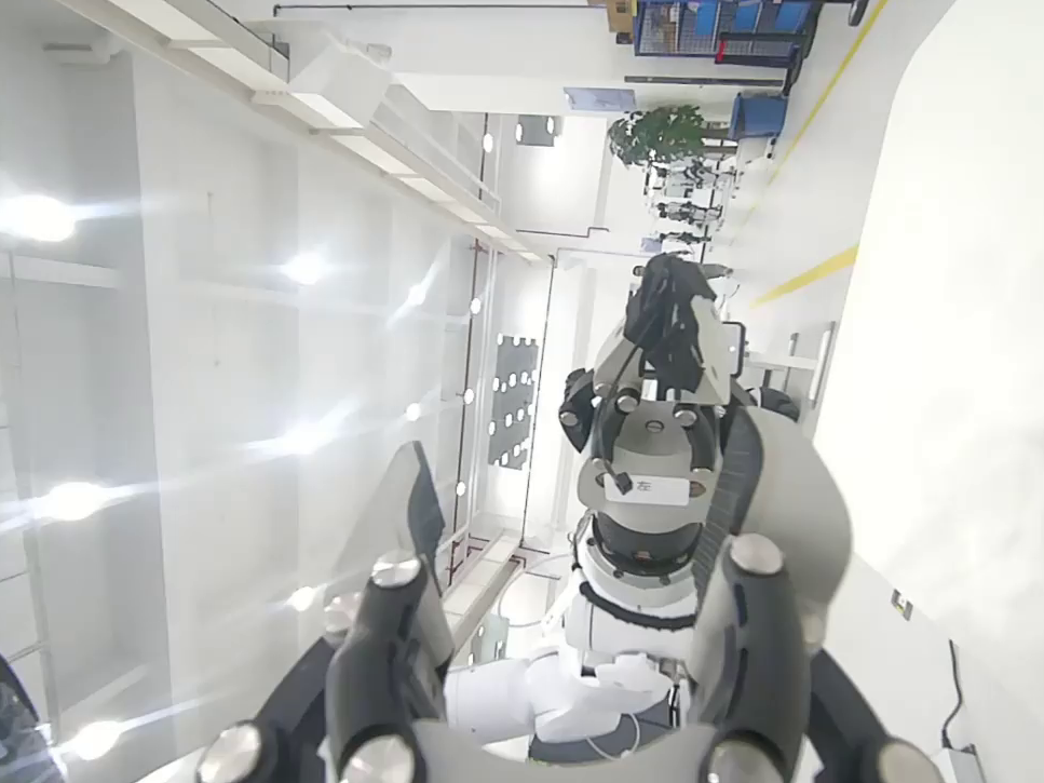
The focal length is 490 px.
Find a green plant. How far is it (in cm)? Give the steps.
Location: (666, 132)
Edge pixels: (609, 143), (705, 127)
Apparent span = √((705 - 609)² + (143 - 127)²) = 97 px
Actual span ≈ 100.3 cm
Depth = focal length · actual span / apparent span = 490 · 100.3 / 97 = 506.7 cm
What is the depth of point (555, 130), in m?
6.829
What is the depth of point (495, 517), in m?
7.788
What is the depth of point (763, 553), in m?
0.083
